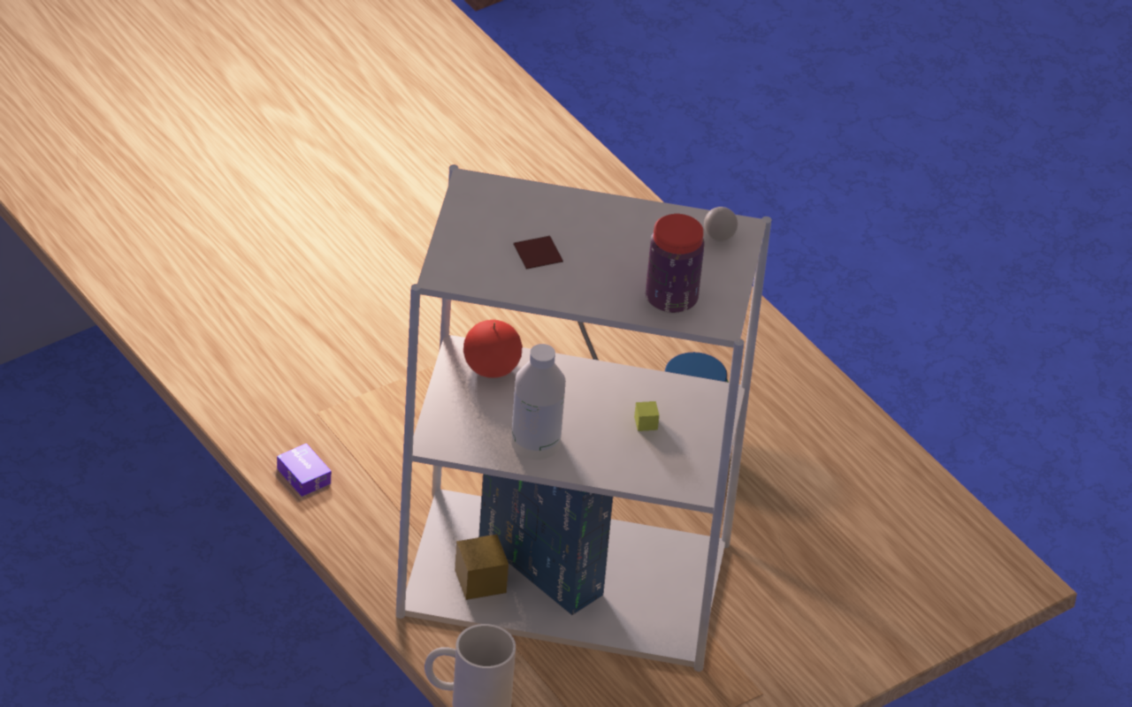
Query: I'd like the distance from the camera to point column 467, row 632.
Result: 15.7 feet
Query: Work out how far point column 993, row 679 is from the bottle at column 539, row 406.
Result: 4.9 feet
Query: What's the distance between the mug at column 478, row 667 and the cube at column 646, row 415?
Result: 1.2 feet
Query: Quick check: how far is the tile at column 538, row 252 from point column 467, row 632?
Result: 1.6 feet
Query: Where along the depth axis is the cube at column 646, row 415, counting from the camera?
Result: 15.7 feet
Query: What's the range from the camera to the tile at column 538, row 252?
Result: 15.1 feet
Query: In this picture, how far from the camera is point column 522, row 350?
Result: 15.9 feet
